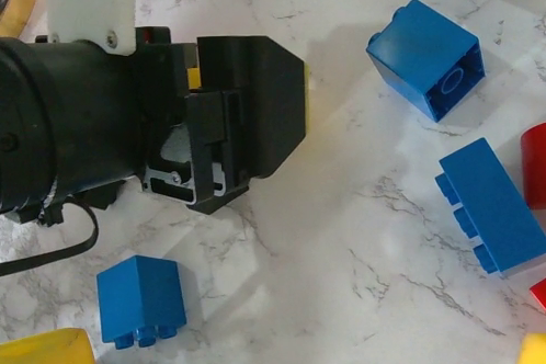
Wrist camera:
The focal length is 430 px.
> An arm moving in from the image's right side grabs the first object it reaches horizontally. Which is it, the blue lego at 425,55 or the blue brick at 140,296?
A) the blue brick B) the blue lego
B)
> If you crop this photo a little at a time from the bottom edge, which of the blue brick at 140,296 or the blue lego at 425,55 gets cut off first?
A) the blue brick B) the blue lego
A)
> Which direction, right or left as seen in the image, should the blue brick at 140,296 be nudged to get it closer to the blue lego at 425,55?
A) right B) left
A)
